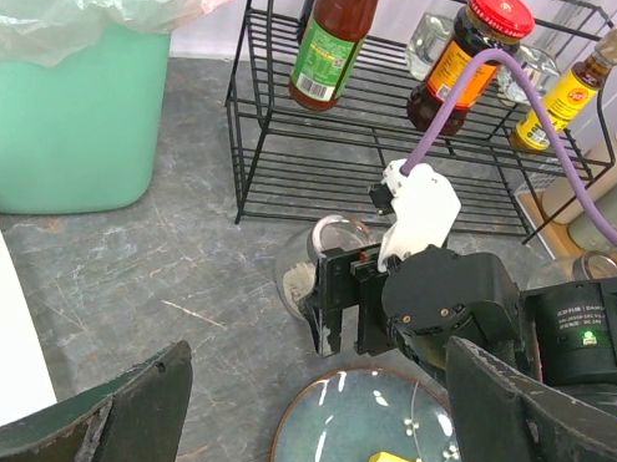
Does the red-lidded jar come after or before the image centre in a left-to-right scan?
After

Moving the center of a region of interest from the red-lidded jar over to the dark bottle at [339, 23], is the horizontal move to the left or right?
Left

